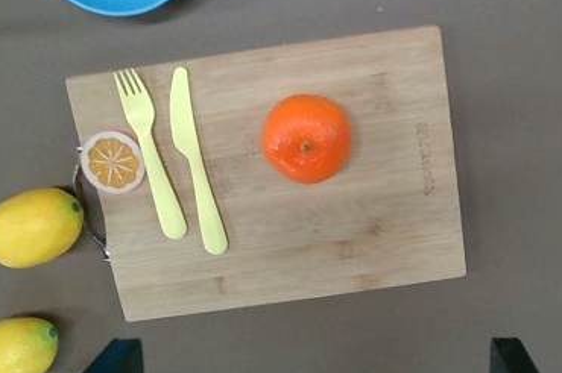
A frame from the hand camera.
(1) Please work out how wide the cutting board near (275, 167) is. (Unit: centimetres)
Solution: 32.5 centimetres
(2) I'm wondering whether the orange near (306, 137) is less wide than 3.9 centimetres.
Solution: no
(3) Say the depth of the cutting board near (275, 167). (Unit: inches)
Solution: 19.0 inches
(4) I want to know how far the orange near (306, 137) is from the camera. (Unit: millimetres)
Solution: 470 millimetres
